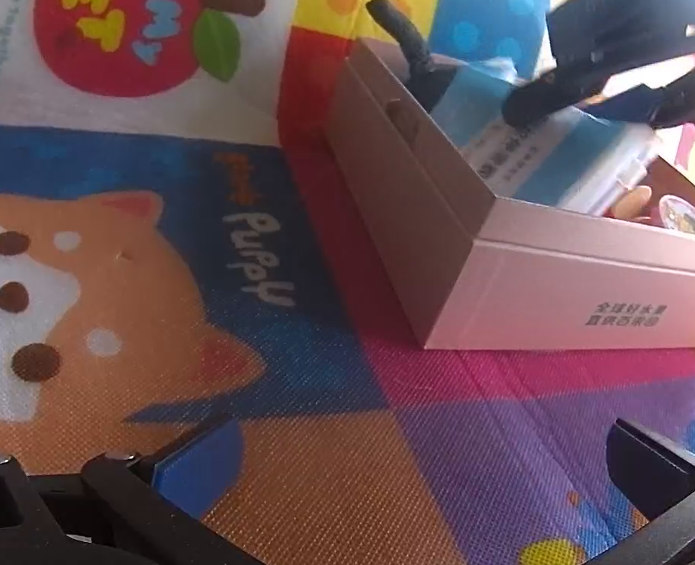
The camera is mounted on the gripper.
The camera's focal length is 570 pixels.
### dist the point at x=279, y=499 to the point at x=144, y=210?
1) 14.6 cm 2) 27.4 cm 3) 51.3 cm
1)

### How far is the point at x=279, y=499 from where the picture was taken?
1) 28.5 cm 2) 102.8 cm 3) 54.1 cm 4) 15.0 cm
4)

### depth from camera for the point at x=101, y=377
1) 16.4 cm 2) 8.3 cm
1)

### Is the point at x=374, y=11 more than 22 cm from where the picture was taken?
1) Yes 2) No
1)

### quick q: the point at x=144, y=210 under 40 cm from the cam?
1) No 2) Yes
2)

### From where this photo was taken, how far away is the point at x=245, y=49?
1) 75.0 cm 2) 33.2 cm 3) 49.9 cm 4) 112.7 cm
2)

